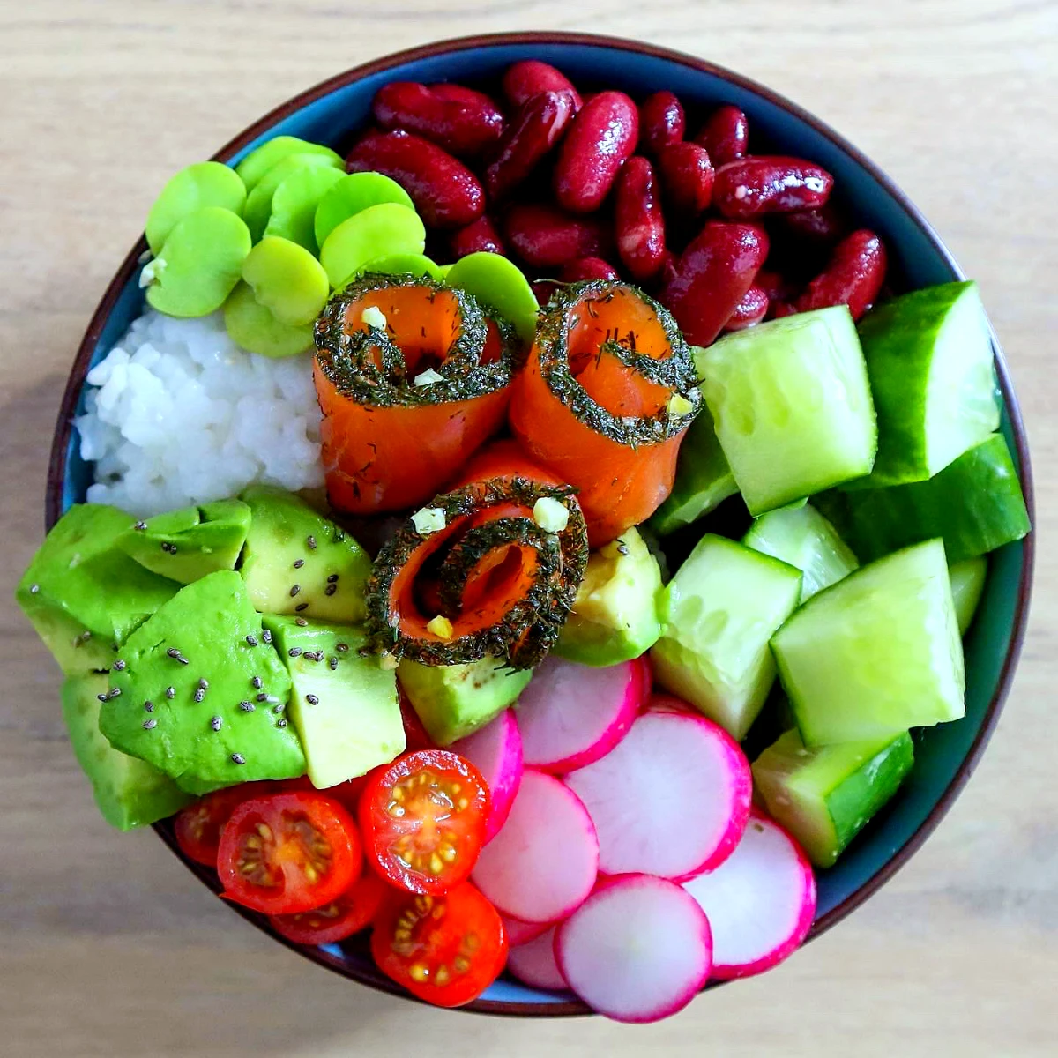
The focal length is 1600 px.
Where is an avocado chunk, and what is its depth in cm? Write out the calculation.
Location: (203, 691)
Opposite edges: (178, 592), (231, 784)
Size in pixels = sqrt((231 - 178)^2 + (784 - 592)^2) = 199 px
Real size: about 2.7 cm
Distance from the camera = focal length * real size / size in pixels = 1600 * 2.7 / 199 = 21.7 cm
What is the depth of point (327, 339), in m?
0.217
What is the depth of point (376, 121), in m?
0.249
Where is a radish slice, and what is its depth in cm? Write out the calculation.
Location: (667, 797)
Opposite edges: (599, 845), (737, 744)
Size in pixels = sqrt((737 - 599)^2 + (845 - 744)^2) = 171 px
Real size: about 2.5 cm
Distance from the camera = focal length * real size / size in pixels = 1600 * 2.5 / 171 = 23.4 cm
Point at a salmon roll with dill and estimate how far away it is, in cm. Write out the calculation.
Location: (607, 402)
Opposite edges: (599, 279), (614, 538)
Size in pixels = sqrt((614 - 599)^2 + (538 - 279)^2) = 259 px
Real size: about 3.5 cm
Distance from the camera = focal length * real size / size in pixels = 1600 * 3.5 / 259 = 21.6 cm
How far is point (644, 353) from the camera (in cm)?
21.9
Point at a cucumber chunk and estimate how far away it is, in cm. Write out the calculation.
Location: (937, 508)
Opposite edges: (834, 527), (1020, 493)
Size in pixels = sqrt((1020 - 834)^2 + (527 - 493)^2) = 189 px
Real size: about 2.9 cm
Distance from the camera = focal length * real size / size in pixels = 1600 * 2.9 / 189 = 24.6 cm
